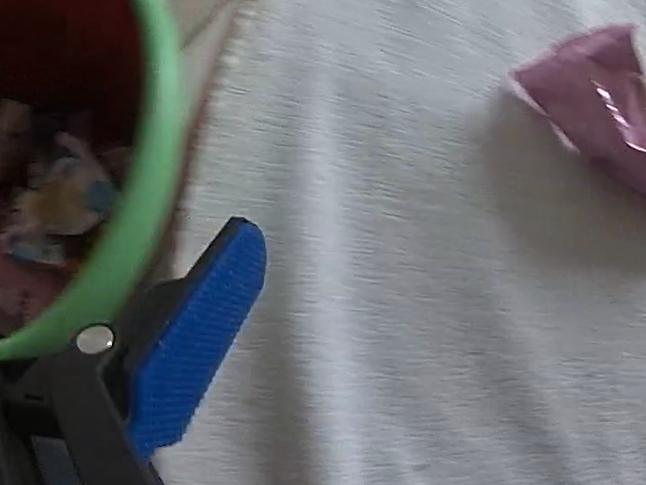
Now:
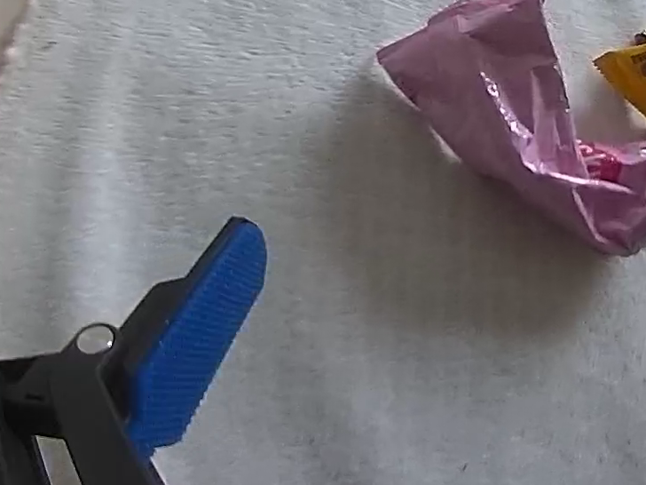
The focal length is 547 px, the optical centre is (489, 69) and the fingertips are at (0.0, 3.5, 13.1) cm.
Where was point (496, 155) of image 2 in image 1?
[607, 140]
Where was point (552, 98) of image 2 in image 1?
[642, 102]
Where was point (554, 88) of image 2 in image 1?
[643, 96]
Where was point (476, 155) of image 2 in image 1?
[591, 141]
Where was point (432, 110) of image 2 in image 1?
[556, 112]
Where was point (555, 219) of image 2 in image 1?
[644, 190]
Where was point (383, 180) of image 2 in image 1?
[523, 161]
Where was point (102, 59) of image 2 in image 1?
[308, 70]
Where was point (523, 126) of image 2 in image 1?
[625, 120]
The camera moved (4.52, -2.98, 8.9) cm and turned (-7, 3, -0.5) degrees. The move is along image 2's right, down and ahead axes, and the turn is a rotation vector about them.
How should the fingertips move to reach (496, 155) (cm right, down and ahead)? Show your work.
Same point in image 1: (607, 140)
Lens distortion: small
With the camera's turn undone = (607, 140) rotated by (7, -3, 0.5) degrees = (576, 73)
Parallax in y = 73 − 155 = -82 px
Pixels from centre = 73 − 69 = 4 px
Depth = (focal length × move down − pixels from centre × move ahead) / parallax = (547 × (-2.98) − 4 × 8.9) / (-82) = (-1630.06 − 35.6) / (-82) = -1665.66 / (-82) = 20.3 cm
Right of the camera = (x − centre x) × depth / focal length = (496 − 489) × 20.3 / 547 = 0.3 cm
Down from the camera = (y − centre y) × depth / focal length = (155 − 69) × 20.3 / 547 = 3.2 cm
Offset = (right, down, depth) − fingertips = (0.3, 3.2, 20.3) − (0.0, 3.5, 13.1) = (0.3, -0.3, 7.2) cm
If I closed now, would that point be between the fingertips? no
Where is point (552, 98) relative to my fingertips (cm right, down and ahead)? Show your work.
Same point in image 1: (642, 102)
Lens distortion: small
With the camera's turn undone = (642, 102) rotated by (7, -3, 0.5) degrees = (612, 36)
Parallax in y = 36 − 98 = -62 px
Pixels from centre = 36 − 69 = -33 px
Depth = (focal length × move down − pixels from centre × move ahead) / parallax = (547 × (-2.98) − (-33) × 8.9) / (-62) = (-1630.06 − (-293.7)) / (-62) = -1336.36 / (-62) = 21.6 cm
Right of the camera = (x − centre x) × depth / focal length = (552 − 489) × 21.6 / 547 = 2.5 cm
Down from the camera = (y − centre y) × depth / focal length = (98 − 69) × 21.6 / 547 = 1.1 cm
Offset = (right, down, depth) − fingertips = (2.5, 1.1, 21.6) − (0.0, 3.5, 13.1) = (2.5, -2.4, 8.5) cm
If I closed now, would that point be between the fingertips? no
